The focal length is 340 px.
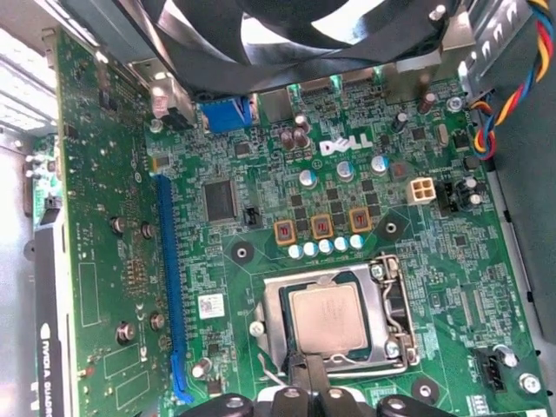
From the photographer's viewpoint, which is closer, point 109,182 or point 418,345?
point 109,182

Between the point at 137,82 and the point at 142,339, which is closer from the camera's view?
the point at 142,339

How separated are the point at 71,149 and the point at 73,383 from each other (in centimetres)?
7.9

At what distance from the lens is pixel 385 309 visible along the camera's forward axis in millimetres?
161

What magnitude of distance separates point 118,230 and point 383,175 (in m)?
0.127

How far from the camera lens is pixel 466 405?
0.506ft

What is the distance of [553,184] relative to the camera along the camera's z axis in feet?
0.451

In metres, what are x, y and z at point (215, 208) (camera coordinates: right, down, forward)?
(-0.034, -0.002, 0.185)

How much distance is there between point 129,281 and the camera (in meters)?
0.142

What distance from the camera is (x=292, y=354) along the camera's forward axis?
6.28 inches

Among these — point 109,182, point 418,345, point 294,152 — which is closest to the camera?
point 109,182

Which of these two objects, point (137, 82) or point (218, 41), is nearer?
point (218, 41)

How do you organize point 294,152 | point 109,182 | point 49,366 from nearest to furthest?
point 49,366 < point 109,182 < point 294,152

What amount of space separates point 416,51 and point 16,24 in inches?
5.87

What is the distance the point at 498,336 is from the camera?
0.157 m

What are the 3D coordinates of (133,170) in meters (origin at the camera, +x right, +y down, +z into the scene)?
(-0.068, -0.020, 0.161)

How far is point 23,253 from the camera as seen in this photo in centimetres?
19.6

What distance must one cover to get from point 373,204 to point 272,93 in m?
0.074

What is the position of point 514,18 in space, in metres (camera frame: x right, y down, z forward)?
(0.098, -0.080, 0.140)

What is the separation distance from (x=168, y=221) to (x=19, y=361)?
113 mm

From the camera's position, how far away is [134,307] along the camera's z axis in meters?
0.141

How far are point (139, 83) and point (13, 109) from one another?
0.068 metres

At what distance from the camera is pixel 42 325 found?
0.112m
